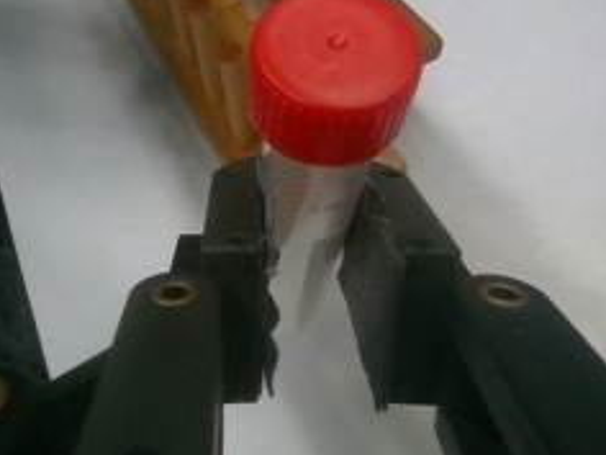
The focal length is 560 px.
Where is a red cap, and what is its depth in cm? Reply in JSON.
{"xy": [337, 44], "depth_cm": 5.4}
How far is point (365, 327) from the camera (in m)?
0.087
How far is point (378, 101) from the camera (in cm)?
5.1
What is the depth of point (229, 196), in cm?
9.0
